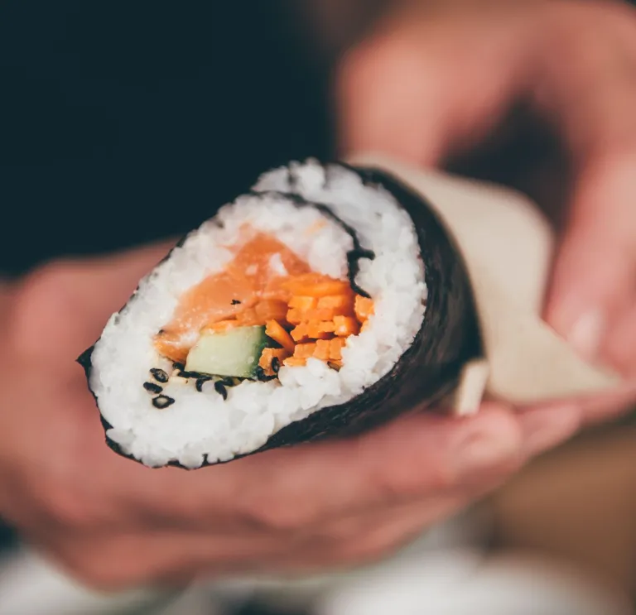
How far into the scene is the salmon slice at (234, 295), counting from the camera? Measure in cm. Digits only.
17.3
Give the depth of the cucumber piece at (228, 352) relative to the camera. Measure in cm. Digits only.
16.9
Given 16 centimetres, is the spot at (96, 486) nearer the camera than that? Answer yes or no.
No
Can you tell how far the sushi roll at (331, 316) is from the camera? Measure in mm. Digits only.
169
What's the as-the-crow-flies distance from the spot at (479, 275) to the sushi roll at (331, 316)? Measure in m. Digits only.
0.051
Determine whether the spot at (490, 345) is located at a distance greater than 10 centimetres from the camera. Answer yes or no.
Yes
